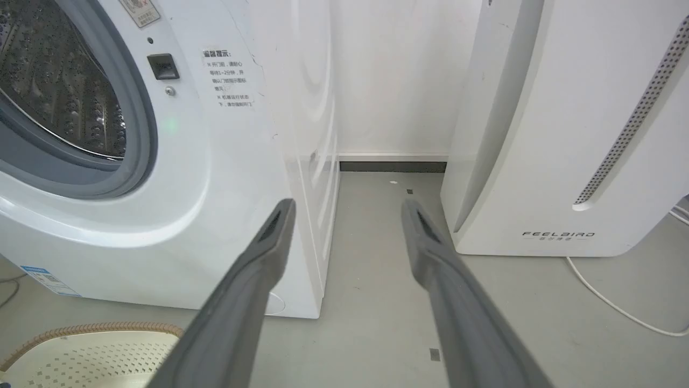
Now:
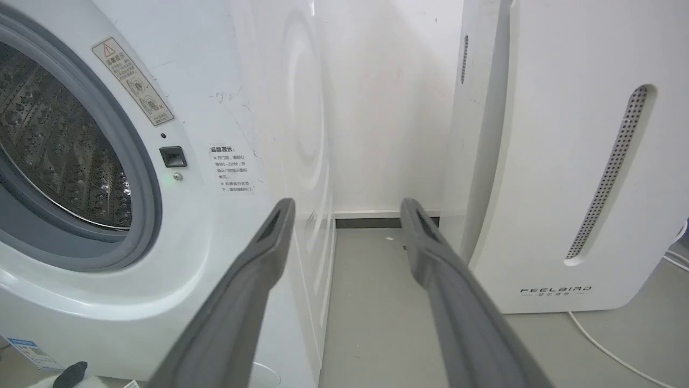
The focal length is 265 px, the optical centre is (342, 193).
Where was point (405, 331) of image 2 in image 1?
[405, 268]
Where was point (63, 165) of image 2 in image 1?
[52, 92]
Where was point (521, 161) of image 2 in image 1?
[546, 95]
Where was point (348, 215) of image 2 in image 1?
[353, 157]
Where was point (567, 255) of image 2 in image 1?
[576, 200]
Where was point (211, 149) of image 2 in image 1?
[204, 53]
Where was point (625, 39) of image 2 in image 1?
out of view
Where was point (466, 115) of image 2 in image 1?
[491, 42]
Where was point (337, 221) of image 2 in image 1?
[341, 163]
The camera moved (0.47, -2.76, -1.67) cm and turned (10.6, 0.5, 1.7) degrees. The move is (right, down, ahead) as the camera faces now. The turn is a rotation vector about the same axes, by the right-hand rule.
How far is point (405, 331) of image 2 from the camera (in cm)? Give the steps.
Same point in image 1: (405, 268)
Lens distortion: small
With the camera's turn undone = (405, 268) rotated by (-10.6, -0.5, -1.7) degrees = (410, 322)
Parallax in y = 322 - 331 = -9 px, too small to triangulate
Depth: about 59.5 cm
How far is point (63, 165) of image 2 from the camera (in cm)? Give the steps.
Same point in image 1: (52, 92)
Lens distortion: too large to triangulate
Depth: about 45.7 cm
